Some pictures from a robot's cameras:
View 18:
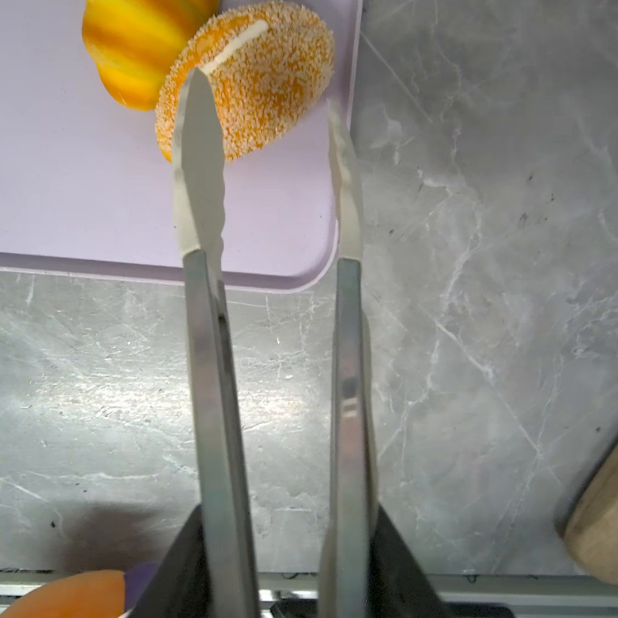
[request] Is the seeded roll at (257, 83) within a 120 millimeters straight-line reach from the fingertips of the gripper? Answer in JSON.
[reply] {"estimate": false}
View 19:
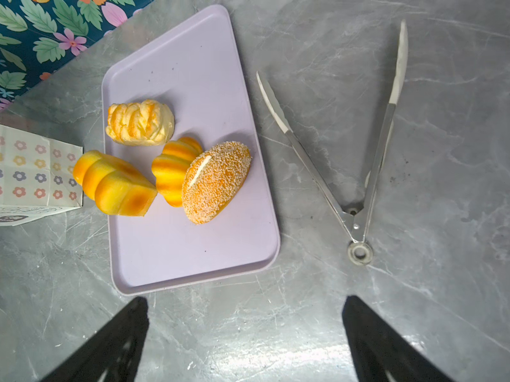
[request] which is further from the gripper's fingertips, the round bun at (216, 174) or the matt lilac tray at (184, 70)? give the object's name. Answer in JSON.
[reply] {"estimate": "matt lilac tray"}
